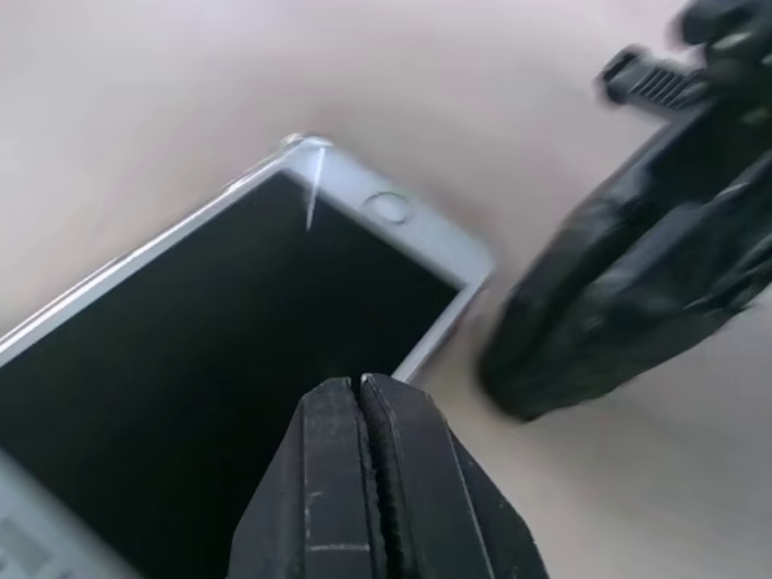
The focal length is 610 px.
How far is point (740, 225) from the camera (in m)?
0.104
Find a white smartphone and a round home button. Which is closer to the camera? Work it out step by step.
White smartphone: pixel (65, 485), depth ≈ 9.6 cm
Round home button: pixel (389, 206), depth ≈ 15.1 cm
Comparison: 9.6 < 15.1
Closer: white smartphone
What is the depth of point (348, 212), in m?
0.146
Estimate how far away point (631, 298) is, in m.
0.105
